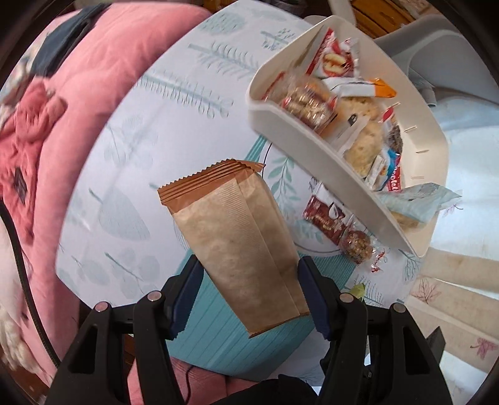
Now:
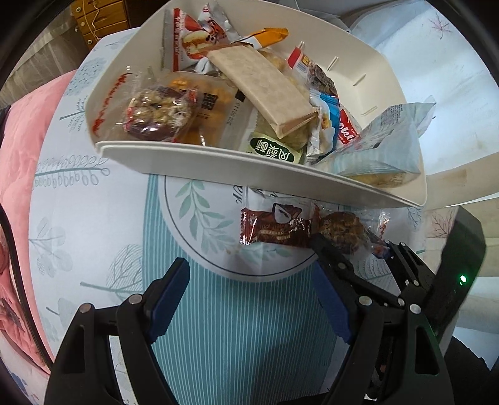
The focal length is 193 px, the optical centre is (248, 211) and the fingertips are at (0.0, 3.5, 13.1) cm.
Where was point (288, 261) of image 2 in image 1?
[319, 245]
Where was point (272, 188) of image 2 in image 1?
[335, 191]
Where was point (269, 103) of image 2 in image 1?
[361, 137]
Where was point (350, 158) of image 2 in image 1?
[392, 199]
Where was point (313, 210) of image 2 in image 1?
[350, 221]
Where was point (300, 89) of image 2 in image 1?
[379, 139]
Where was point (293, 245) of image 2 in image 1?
[328, 237]
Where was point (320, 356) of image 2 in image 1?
[291, 340]
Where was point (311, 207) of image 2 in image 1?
[350, 219]
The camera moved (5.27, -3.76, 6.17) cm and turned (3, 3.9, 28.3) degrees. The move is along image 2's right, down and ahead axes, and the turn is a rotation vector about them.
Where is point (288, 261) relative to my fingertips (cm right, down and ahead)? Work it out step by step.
In image 1: (319, 245)
Lens distortion: small
Corrected for the turn = (319, 245) rotated by (-3, -3.9, -28.3) degrees = (315, 220)
Parallax in y = 220 - 261 = -41 px
Pixels from centre = 220 - 211 = 9 px
Depth = (focal length * move down - pixels from centre * move ahead) / parallax = (193 * (-3.76) - 9 * 6.17) / (-41) = (-725.68 - 55.53) / (-41) = -781.21 / (-41) = 19.1 cm
Right of the camera ~ 4.0 cm
Down from the camera ~ 5.2 cm
From the fingertips = (right, down, depth) - fingertips = (4.0, 5.2, 19.1) - (0.0, 3.5, 13.1) = (4.0, 1.7, 6.0) cm
Would closing now pinch that exact spot? no
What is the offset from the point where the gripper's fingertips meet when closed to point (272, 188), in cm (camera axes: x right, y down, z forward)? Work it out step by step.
In image 1: (335, 191)
Lens distortion: too large to triangulate
Depth ~ 16.9 cm
Right of the camera = (x - centre x) * depth / focal length = (272 - 248) * 16.9 / 193 = 2.1 cm
Down from the camera = (y - centre y) * depth / focal length = (188 - 211) * 16.9 / 193 = -2.0 cm
From the fingertips = (right, down, depth) - fingertips = (2.1, -2.0, 16.9) - (0.0, 3.5, 13.1) = (2.1, -5.5, 3.8) cm
Would closing now pinch that exact spot? no
